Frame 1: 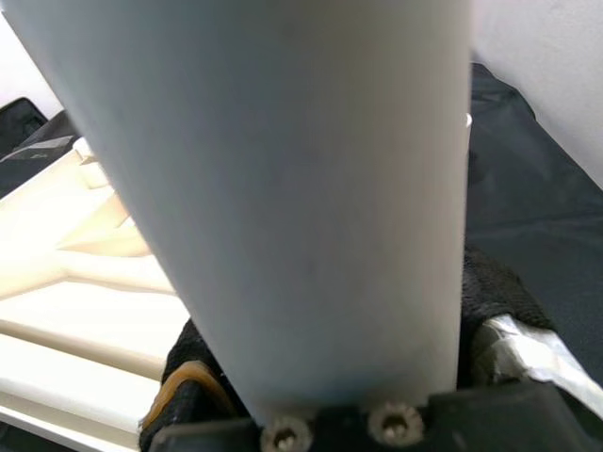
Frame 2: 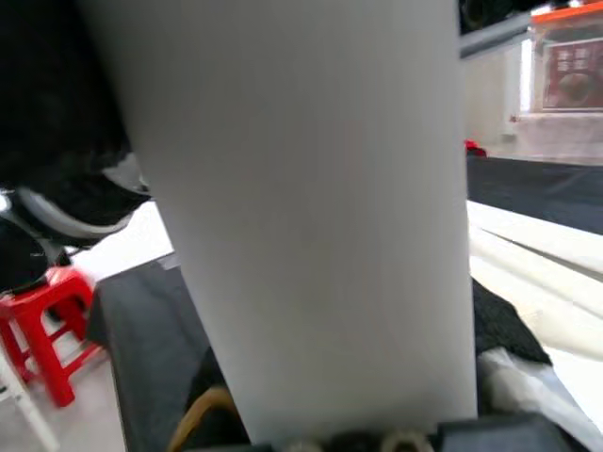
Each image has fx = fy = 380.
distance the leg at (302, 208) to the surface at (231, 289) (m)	0.017
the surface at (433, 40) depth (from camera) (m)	0.043
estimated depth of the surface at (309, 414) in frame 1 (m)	0.069
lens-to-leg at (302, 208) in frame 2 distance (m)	0.047
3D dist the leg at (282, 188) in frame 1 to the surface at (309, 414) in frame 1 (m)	0.045
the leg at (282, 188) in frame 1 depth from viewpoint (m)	0.045
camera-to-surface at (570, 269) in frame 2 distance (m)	0.361
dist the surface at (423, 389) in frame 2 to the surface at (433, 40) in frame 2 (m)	0.050
